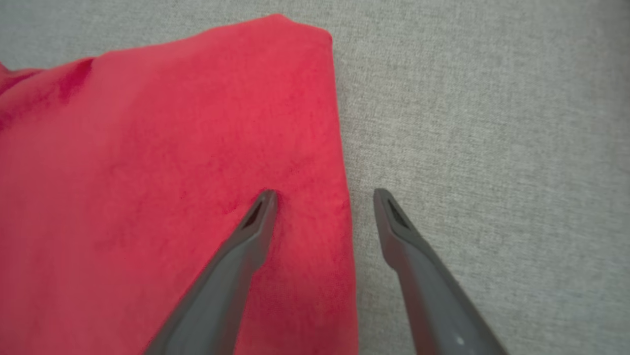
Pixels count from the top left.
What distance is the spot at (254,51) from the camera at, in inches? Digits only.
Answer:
5
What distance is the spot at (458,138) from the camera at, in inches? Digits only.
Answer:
4
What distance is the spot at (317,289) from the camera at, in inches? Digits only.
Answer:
4
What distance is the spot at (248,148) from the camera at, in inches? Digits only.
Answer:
4
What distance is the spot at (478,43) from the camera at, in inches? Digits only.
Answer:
5
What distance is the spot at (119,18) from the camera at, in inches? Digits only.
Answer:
6
